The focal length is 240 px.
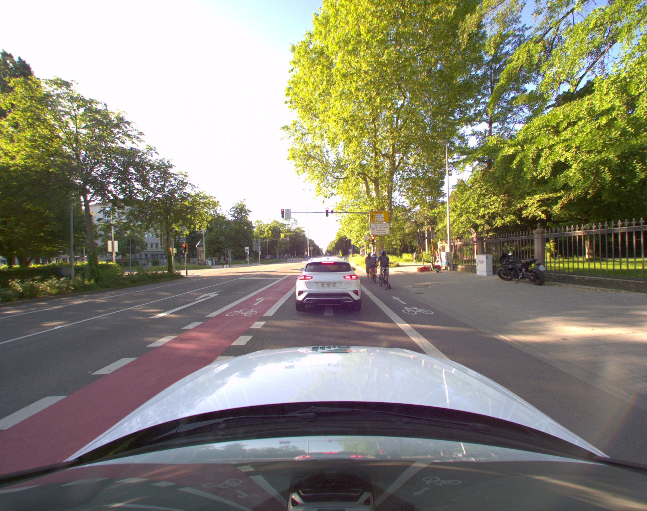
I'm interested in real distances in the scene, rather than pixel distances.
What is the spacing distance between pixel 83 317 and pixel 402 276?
14.4 meters

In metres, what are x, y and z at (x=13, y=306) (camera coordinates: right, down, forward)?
(-12.46, 2.04, 9.58)

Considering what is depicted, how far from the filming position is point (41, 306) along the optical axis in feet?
30.6

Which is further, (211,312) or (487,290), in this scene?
(487,290)

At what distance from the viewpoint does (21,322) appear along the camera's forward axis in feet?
21.2

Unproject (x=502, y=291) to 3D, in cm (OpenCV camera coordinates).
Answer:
(587, 124, 814)

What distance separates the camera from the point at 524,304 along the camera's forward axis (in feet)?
21.0

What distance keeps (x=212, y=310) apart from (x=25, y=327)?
13.3 ft

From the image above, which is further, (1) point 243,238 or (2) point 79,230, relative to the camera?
(1) point 243,238

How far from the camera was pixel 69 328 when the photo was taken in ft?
17.9

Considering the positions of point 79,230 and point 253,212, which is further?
point 253,212

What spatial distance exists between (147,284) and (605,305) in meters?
22.4

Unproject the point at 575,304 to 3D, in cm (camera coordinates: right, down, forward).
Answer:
(606, 122, 592)

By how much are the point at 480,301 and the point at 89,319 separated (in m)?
10.7

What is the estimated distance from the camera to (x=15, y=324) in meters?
6.17

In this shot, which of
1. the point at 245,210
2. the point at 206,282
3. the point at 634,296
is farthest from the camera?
the point at 245,210

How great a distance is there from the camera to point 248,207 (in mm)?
66837

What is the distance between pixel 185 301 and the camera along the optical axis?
8447 millimetres

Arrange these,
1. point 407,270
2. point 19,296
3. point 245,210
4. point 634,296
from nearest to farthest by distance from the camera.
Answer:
point 634,296 → point 19,296 → point 407,270 → point 245,210

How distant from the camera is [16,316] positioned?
7.31 metres

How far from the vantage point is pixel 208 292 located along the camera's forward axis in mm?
10542

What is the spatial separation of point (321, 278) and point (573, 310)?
5.83 meters

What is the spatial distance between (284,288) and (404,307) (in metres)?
6.17
